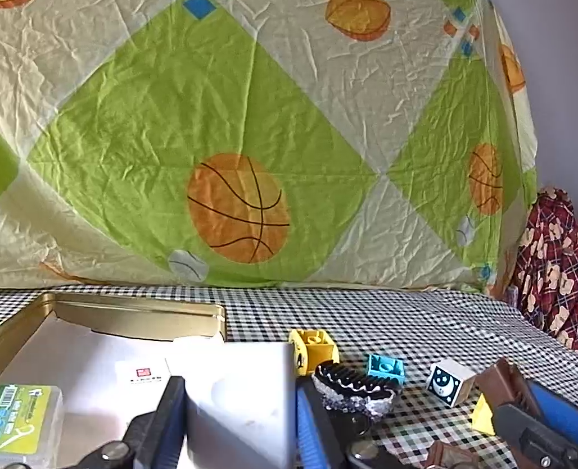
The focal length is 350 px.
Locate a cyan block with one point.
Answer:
(385,369)

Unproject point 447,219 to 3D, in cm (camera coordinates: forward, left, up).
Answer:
(65.2, -32.5, 4.1)

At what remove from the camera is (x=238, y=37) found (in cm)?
44.8

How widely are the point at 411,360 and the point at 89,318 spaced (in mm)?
368

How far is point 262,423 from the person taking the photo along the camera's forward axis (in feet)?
0.317

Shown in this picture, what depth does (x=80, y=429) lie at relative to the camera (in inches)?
6.82

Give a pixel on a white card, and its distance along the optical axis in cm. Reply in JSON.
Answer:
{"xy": [143, 373], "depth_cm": 22.1}

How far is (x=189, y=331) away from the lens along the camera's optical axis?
324mm

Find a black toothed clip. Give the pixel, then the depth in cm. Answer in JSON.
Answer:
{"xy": [354, 392], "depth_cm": 23.3}

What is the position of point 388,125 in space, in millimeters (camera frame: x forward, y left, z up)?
(567, -177, 195)

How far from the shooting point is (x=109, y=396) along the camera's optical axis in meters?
0.218

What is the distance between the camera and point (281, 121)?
0.493m

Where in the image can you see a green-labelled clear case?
(19,423)

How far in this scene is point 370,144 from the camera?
558 mm

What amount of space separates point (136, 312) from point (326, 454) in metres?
0.294

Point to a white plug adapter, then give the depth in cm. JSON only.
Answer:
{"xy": [244, 409], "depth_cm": 9.7}

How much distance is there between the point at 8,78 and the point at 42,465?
48.4 centimetres

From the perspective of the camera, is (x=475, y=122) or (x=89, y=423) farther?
(x=475, y=122)

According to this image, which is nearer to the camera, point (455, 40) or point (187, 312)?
point (187, 312)

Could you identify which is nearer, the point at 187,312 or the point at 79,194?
the point at 187,312

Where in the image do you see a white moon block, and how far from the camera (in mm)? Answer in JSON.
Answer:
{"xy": [448, 380], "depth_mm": 287}

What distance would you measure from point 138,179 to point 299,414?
1.357 feet

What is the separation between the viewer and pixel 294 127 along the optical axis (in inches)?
19.78
